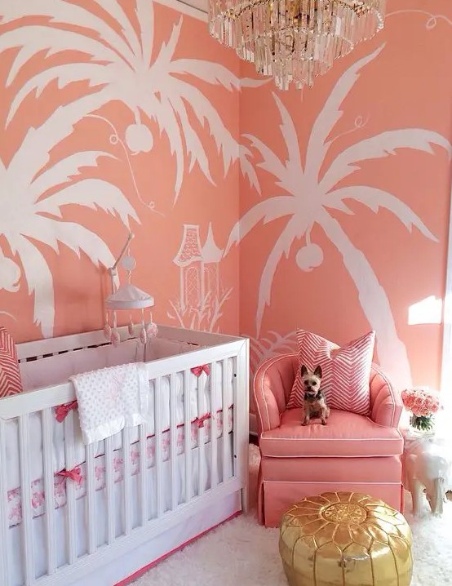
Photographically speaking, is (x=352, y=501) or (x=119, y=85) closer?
(x=352, y=501)

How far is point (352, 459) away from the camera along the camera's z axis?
227cm

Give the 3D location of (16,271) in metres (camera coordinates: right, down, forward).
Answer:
(-0.93, -0.10, 2.33)

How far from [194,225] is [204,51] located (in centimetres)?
102

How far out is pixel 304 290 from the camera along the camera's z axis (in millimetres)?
3199

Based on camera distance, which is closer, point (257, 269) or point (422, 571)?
point (422, 571)

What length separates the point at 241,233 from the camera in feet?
11.4

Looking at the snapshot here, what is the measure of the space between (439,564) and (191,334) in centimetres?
146

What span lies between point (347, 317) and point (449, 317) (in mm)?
572

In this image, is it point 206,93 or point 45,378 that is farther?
point 206,93

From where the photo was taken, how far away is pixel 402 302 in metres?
2.81

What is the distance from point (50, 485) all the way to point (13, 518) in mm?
138

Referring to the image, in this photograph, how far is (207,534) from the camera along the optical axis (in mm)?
2287

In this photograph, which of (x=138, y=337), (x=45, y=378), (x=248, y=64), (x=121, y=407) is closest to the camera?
(x=121, y=407)

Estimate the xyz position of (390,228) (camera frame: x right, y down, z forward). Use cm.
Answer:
(88, -34, 282)

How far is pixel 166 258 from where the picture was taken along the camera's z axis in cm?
298

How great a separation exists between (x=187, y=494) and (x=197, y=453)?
17 centimetres

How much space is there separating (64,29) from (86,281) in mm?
1168

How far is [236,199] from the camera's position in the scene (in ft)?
11.3

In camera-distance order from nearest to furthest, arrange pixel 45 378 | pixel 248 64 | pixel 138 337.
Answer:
pixel 45 378, pixel 138 337, pixel 248 64

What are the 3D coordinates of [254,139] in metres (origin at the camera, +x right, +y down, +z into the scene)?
(0.18, -0.97, 3.33)

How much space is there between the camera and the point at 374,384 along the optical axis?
8.47 ft

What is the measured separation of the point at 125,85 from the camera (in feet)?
8.81
